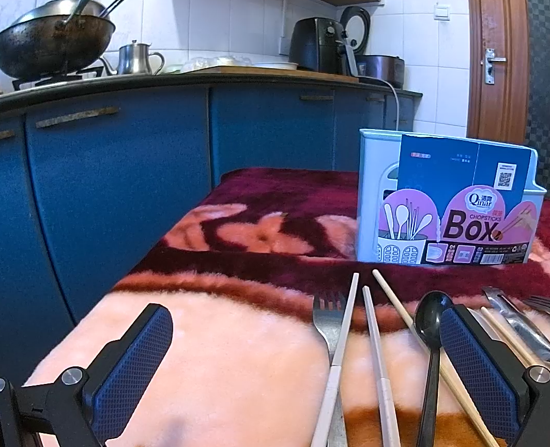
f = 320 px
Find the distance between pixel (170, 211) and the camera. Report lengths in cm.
Depth: 63.1 cm.
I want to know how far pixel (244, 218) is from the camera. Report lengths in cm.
Roughly 36.8 cm from the viewpoint.
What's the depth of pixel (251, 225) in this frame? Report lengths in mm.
I'd estimate 353 mm.
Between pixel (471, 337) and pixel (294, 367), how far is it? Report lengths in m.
About 0.110 m.
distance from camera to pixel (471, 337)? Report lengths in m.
Close to 0.079 m.
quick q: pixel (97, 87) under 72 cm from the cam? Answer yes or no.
yes
